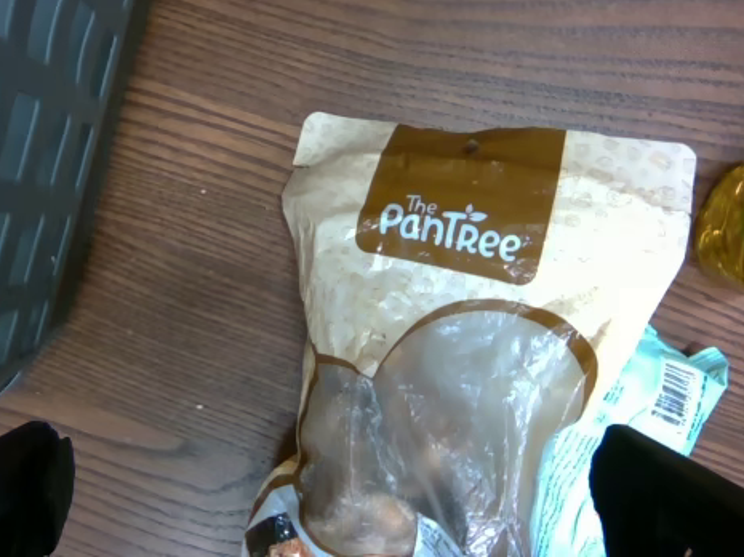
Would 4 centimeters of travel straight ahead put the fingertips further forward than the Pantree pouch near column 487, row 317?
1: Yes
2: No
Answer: 2
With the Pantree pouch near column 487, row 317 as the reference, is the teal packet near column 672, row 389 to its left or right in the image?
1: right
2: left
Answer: 1
